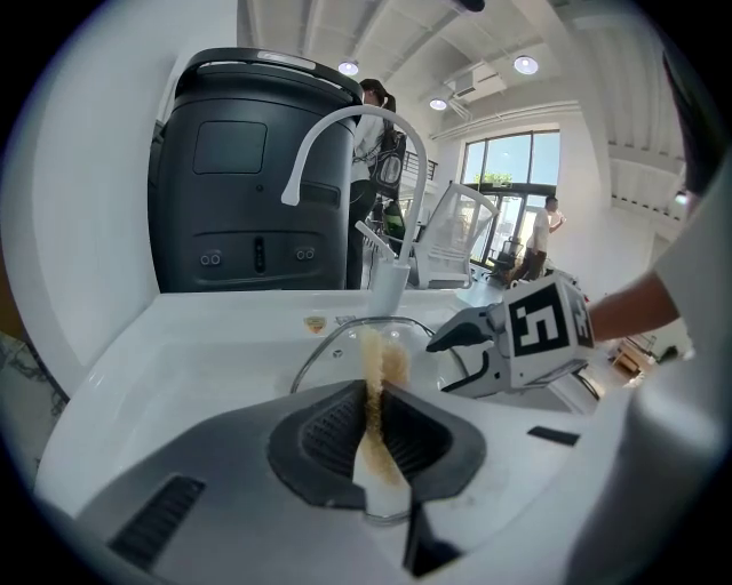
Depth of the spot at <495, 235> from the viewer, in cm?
416.5
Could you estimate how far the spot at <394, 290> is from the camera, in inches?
11.0
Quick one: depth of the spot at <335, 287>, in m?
0.552
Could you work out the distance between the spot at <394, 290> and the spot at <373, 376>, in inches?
7.6
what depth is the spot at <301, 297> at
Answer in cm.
31.4
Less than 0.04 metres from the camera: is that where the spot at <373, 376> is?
nope
